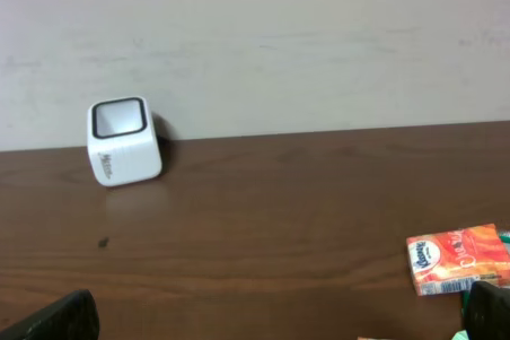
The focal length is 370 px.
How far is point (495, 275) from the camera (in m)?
0.279
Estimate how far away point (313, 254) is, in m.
0.360
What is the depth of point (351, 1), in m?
0.518
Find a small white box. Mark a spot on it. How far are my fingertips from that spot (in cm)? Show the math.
Where the fingertips would meet: pixel (273, 319), depth ≈ 9.5 cm
Small white box: pixel (124, 141), depth ≈ 47.8 cm
Forward = object depth − fingertip depth = 47.8 − 9.5 = 38.3 cm
Right of the fingertips ≈ -19.6 cm
Down from the fingertips ≈ -9.1 cm
Straight-line distance = √(forward² + right² + down²) = √(38.3² + (-19.6)² + (-9.1)²) = 44.0 cm
